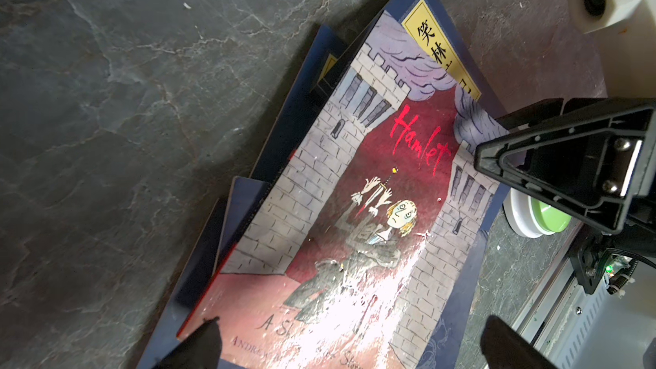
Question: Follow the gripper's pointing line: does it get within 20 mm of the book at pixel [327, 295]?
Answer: No

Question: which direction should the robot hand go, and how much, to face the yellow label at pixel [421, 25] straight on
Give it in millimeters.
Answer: 54 mm right, 97 mm up

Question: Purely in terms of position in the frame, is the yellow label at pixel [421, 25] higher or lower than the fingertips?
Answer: Higher

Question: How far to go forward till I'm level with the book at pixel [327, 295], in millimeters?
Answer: Approximately 44 mm

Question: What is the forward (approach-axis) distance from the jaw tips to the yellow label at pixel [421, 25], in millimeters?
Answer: Approximately 170 mm

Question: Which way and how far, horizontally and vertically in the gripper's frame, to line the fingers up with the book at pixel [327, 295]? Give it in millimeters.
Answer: 14 mm left, 34 mm down

